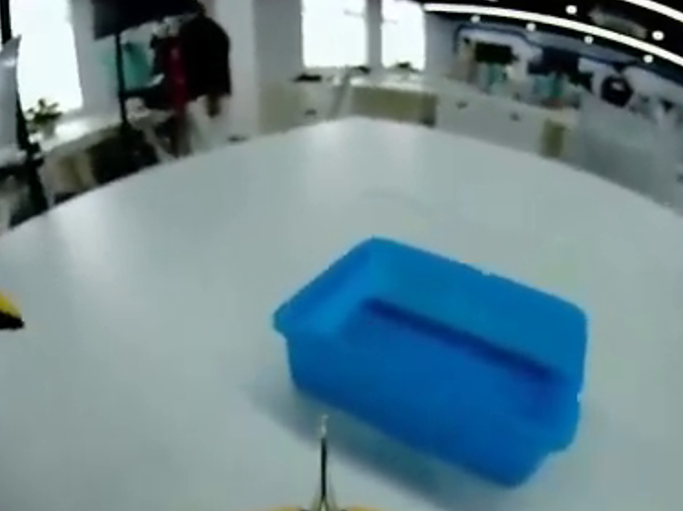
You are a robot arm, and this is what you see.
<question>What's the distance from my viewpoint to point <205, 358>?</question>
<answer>25.3 cm</answer>
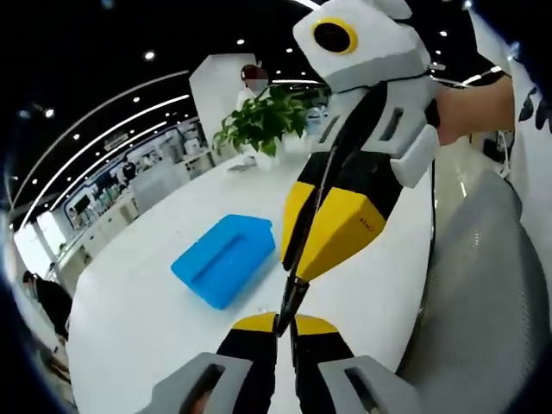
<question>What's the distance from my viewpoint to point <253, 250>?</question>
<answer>28.2 cm</answer>
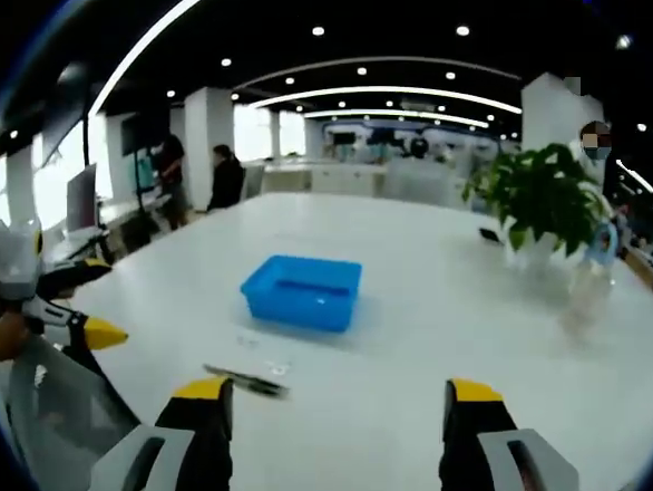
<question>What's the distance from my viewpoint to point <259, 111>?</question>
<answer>485.6 cm</answer>
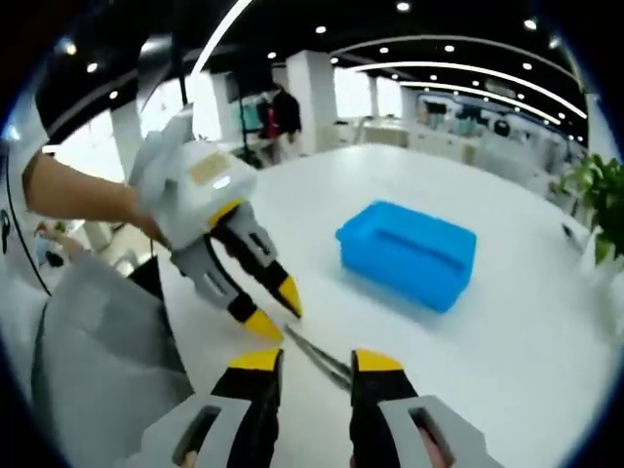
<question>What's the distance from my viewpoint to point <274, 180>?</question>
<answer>62.4 cm</answer>
